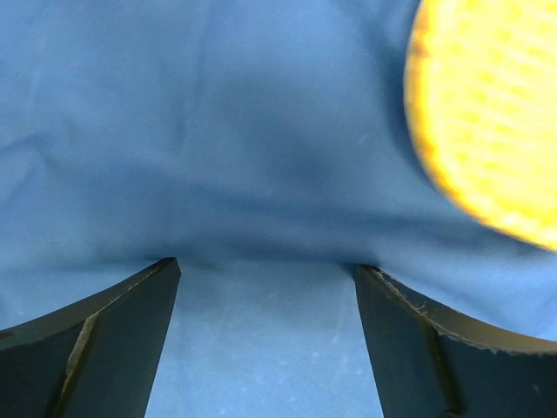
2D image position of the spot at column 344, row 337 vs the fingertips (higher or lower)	lower
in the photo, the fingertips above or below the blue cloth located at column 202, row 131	below
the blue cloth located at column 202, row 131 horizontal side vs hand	left
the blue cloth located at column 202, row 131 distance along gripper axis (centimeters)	2.8
